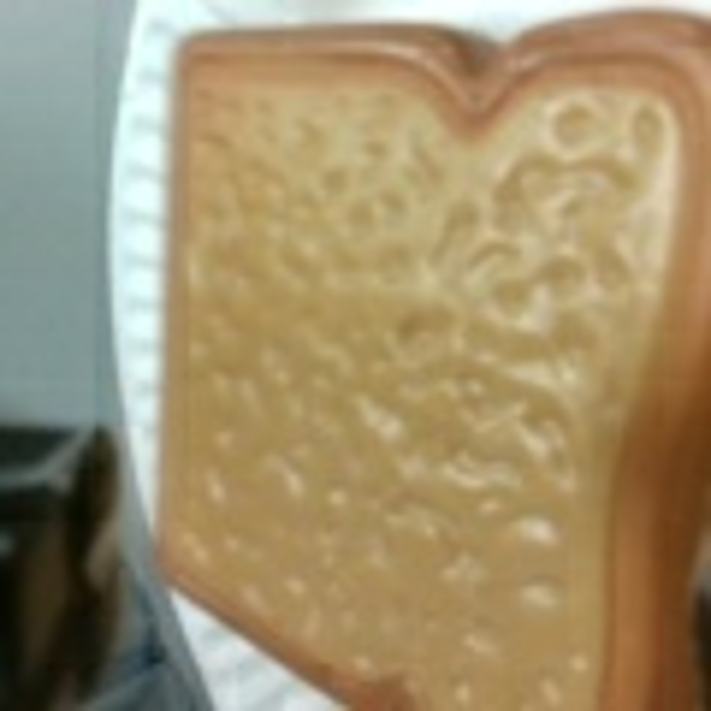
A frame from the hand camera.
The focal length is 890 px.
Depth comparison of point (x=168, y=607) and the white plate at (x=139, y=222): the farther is point (x=168, y=607).
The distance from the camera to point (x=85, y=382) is 247 millimeters.
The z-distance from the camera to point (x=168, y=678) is 238 millimeters.
